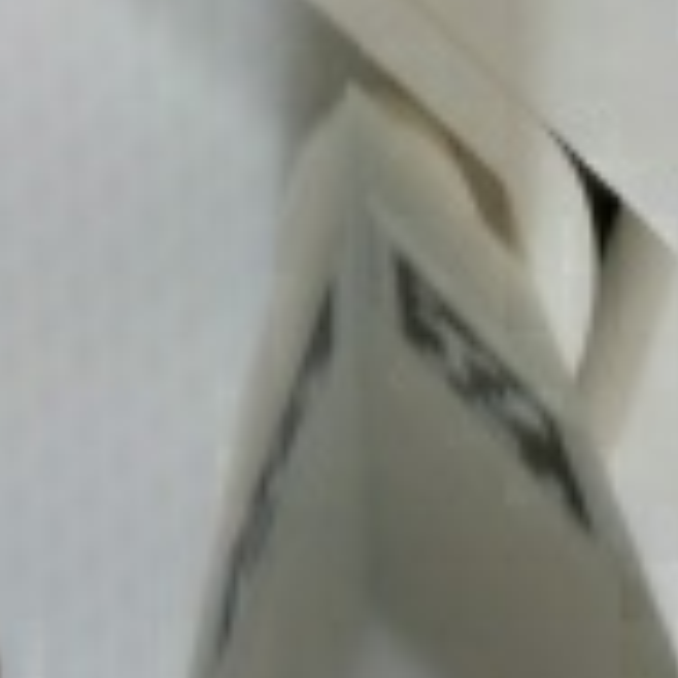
Which one is closer to the lens, the surface at [551, 342] or the surface at [645, 407], in this image? Tell me briefly.

The surface at [551, 342] is nearer the lens.

depth check: the surface at [292, 508] vs the surface at [458, 183], which is farther
Tell me briefly.

Farther: the surface at [458, 183]

what depth is the surface at [515, 61] at
(Unit: millimeters) Tell me briefly.

Close to 158 millimeters.

Work out how far the surface at [667, 328] is from the camera's viewpoint. (Unit: millimeters) Tell me briefly.

Roughly 164 millimeters from the viewpoint.

Distance of the surface at [313, 104] from camera < 70 millimeters? True or false?

False.

Q: distance between the surface at [645, 407] and the surface at [458, 183]? (Unit: millimeters) Tell me briefly.

Around 33 millimeters, point to point.

